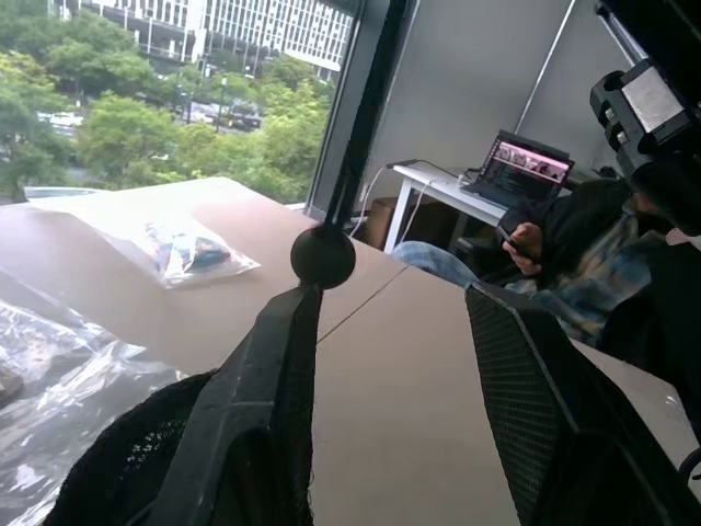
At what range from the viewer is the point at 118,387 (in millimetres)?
301

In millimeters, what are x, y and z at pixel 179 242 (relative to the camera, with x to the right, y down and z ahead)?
(-202, -26, 509)

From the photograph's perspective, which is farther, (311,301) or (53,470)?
(53,470)

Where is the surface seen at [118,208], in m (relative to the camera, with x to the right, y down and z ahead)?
(-0.297, -0.072, 0.553)

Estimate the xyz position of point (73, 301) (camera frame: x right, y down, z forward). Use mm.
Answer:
(-239, 32, 371)

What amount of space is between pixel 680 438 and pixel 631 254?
54.4 cm

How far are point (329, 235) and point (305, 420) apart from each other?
0.053 m

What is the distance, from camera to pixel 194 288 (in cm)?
45.2

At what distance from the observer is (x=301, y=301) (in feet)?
0.286

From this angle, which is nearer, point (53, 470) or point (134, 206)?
point (53, 470)

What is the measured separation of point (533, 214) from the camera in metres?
1.052

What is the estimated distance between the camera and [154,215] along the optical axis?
1.863 ft

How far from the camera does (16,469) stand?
0.231 metres

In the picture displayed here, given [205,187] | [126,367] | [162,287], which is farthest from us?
[205,187]

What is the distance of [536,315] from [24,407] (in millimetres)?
306

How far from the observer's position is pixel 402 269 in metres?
0.666

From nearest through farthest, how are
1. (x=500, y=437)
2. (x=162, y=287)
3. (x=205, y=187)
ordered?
(x=500, y=437)
(x=162, y=287)
(x=205, y=187)

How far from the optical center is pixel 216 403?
0.063 meters

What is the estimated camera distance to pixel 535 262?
0.906m

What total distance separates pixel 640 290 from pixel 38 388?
0.938 metres

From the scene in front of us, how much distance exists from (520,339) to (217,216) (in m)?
0.616

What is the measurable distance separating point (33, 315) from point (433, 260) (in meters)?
0.597

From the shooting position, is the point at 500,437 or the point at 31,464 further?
the point at 31,464
